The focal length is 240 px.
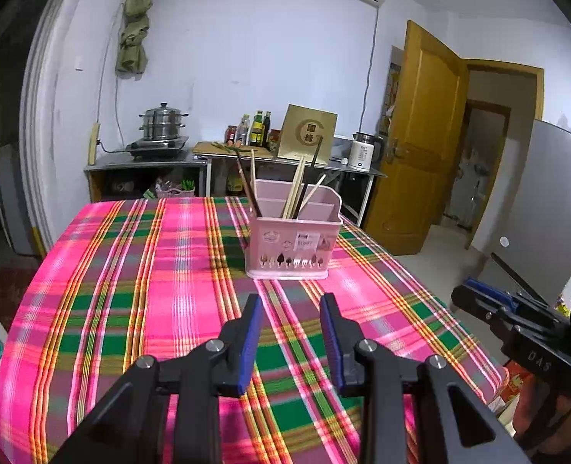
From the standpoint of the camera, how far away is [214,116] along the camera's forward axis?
1.429 m

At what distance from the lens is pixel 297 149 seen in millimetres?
1260

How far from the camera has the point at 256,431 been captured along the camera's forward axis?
168mm

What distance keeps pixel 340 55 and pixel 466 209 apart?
3.456m

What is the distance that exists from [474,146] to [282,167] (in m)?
3.351

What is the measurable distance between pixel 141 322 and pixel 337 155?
5.125ft

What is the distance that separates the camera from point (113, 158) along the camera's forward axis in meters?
1.050

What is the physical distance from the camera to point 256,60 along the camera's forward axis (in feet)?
4.270

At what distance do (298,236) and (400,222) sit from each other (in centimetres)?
170.5

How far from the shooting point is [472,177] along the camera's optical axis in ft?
9.767

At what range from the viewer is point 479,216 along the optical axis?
89.67 inches

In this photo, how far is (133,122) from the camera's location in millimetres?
1267

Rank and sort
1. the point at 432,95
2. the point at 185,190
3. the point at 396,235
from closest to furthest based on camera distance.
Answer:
the point at 185,190 → the point at 432,95 → the point at 396,235

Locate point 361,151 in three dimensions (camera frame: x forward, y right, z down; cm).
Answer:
(133.3, 46.3, -49.1)

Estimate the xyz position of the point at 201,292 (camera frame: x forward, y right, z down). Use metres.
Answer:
(0.331, -0.127, 0.091)

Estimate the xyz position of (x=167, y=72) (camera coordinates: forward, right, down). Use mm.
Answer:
(1181, -800, -1086)

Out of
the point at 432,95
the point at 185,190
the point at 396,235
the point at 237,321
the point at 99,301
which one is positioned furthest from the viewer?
the point at 396,235

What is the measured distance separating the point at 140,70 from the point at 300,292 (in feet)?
5.616

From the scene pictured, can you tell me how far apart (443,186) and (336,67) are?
4.533 ft

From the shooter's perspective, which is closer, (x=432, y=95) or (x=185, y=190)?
(x=185, y=190)

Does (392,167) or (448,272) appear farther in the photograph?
(448,272)

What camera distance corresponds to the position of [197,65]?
1219 mm
